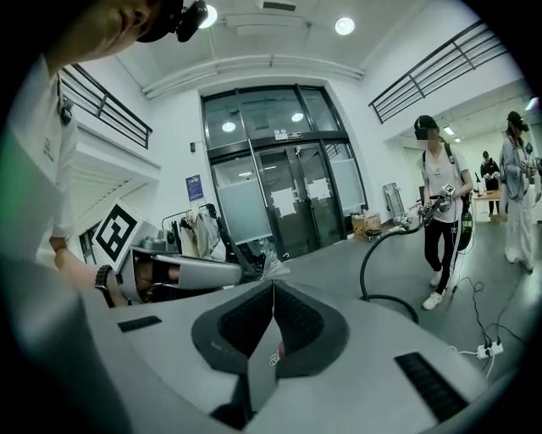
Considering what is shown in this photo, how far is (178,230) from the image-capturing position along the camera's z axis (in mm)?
1783

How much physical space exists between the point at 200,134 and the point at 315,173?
8.792ft

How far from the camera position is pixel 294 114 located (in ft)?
9.490

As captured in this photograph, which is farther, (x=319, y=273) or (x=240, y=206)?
(x=240, y=206)

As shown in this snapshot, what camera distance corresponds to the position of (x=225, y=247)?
2.067 m

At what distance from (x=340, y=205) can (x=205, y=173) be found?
3.020 m

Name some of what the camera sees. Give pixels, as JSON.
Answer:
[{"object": "hose", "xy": [365, 262]}]

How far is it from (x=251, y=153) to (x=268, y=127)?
0.921 m

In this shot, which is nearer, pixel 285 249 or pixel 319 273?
pixel 319 273

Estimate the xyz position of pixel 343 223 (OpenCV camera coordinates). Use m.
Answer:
(1.715, 0.151, 2.904)

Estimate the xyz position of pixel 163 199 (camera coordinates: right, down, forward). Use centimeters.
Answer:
(-216.3, -34.8, 207.1)

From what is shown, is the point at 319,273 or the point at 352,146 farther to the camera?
the point at 352,146

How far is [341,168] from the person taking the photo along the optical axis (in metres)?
2.956

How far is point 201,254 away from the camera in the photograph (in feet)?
5.690

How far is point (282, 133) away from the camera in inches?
103.60

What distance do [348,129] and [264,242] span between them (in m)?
3.760

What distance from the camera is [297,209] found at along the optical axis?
280.3 cm

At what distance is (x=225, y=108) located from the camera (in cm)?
262.8
